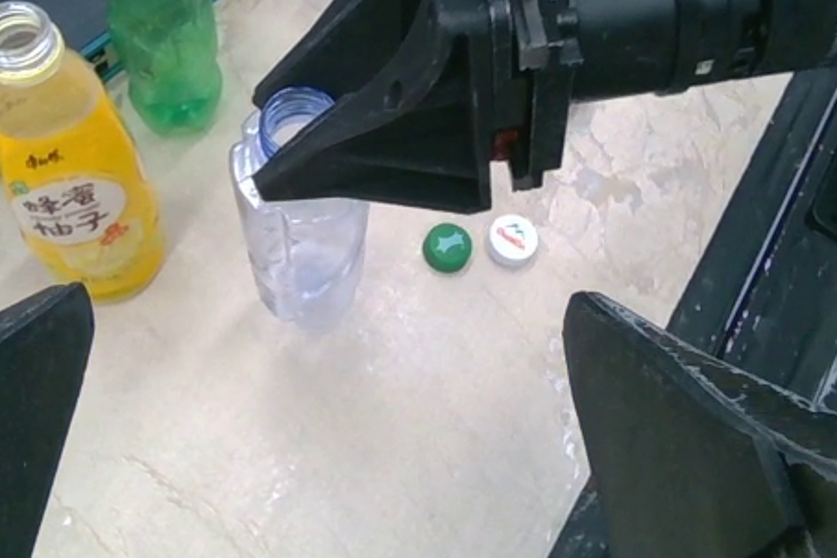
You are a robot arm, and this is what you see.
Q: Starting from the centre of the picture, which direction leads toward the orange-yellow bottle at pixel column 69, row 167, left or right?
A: left
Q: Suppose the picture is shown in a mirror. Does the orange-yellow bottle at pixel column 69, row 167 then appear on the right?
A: yes
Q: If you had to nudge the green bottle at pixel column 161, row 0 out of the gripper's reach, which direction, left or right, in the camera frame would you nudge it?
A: left
